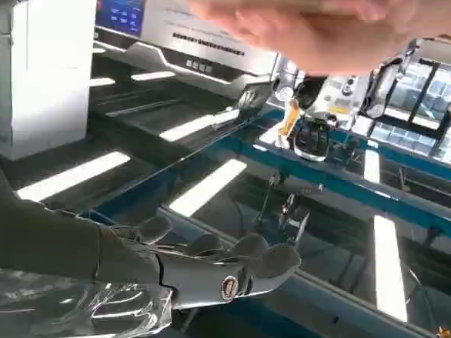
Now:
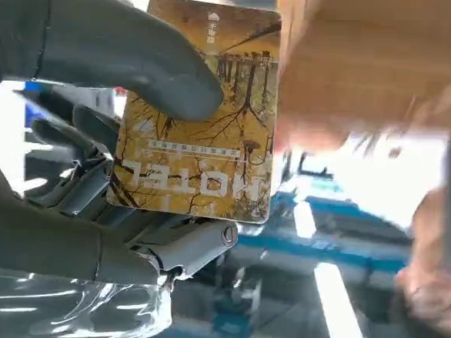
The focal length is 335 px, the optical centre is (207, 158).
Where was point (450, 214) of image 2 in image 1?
out of view
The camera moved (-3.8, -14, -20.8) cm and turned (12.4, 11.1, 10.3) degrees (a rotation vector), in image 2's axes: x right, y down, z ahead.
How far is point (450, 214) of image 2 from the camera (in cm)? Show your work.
Match in image 1: out of view, so can't triangulate
Estimated depth: about 24.4 cm
